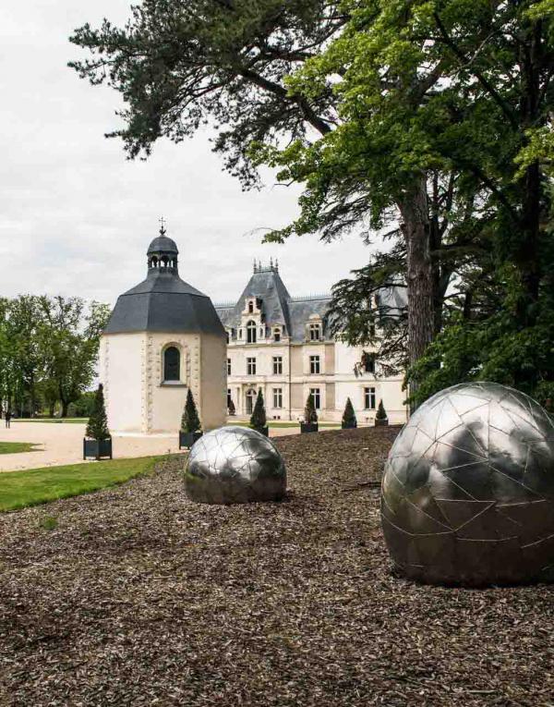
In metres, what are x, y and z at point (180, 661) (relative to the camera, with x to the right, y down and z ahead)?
(-0.67, 2.13, 4.52)

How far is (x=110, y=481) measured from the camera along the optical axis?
14.4 m

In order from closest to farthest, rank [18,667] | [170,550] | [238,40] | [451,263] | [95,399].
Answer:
[18,667] < [170,550] < [238,40] < [451,263] < [95,399]

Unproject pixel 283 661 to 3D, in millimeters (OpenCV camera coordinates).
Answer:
(41, 2115, 4484)

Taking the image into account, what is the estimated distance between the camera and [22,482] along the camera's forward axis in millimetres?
14547

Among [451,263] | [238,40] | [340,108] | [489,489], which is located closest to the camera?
[489,489]

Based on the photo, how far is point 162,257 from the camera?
36062mm

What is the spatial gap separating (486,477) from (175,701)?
9.94ft

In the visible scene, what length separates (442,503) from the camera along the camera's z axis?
5.54 m

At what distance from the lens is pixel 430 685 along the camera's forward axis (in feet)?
13.5

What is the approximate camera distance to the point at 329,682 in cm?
416

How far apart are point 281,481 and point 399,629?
5026 millimetres

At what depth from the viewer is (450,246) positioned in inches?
672

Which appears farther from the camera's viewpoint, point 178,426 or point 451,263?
point 178,426

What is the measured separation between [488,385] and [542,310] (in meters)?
3.99

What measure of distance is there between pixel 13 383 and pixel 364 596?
2383 inches

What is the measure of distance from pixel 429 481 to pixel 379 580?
3.74 feet

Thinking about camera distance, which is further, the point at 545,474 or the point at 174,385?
the point at 174,385

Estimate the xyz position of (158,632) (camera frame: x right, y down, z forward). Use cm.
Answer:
(-91, 215, 503)

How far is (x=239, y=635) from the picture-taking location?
4961mm

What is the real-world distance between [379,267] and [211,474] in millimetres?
12645

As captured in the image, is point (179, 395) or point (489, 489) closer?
point (489, 489)

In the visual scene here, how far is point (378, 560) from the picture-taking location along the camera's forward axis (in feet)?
22.0
